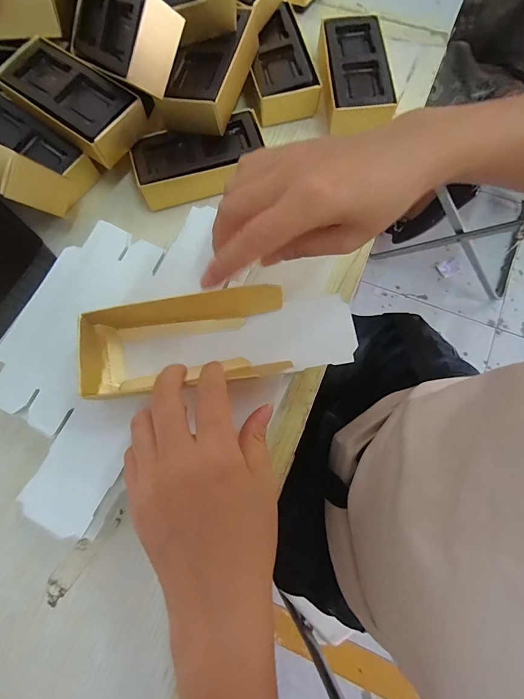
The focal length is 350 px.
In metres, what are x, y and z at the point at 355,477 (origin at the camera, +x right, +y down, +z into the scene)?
(0.093, 0.128, 0.353)

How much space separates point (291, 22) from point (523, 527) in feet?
1.447

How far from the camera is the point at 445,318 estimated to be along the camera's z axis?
3.470 ft

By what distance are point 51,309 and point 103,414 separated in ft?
0.295

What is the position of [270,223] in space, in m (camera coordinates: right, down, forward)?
(0.004, -0.063, 0.176)

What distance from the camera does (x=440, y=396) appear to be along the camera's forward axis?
318mm

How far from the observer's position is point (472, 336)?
1.037 meters

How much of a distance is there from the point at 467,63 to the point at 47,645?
0.893m

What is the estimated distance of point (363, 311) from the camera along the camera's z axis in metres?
1.041

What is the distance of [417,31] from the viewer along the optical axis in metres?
0.372

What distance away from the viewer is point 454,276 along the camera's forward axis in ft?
3.547

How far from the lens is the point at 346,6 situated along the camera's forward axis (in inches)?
15.26

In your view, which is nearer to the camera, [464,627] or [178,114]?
[464,627]

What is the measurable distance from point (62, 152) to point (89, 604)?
1.189 feet

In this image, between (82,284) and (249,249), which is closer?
(249,249)

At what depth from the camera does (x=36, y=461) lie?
26.8 cm

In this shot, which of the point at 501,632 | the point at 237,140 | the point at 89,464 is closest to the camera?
the point at 501,632

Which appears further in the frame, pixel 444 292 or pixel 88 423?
pixel 444 292

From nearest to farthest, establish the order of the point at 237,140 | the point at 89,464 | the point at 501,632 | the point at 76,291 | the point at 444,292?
1. the point at 501,632
2. the point at 89,464
3. the point at 76,291
4. the point at 237,140
5. the point at 444,292

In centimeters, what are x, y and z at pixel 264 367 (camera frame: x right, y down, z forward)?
(0.1, 1.2, 24.2)

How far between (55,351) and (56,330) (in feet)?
0.049

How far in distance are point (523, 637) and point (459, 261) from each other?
1.128m

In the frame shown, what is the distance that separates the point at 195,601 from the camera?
0.159 meters
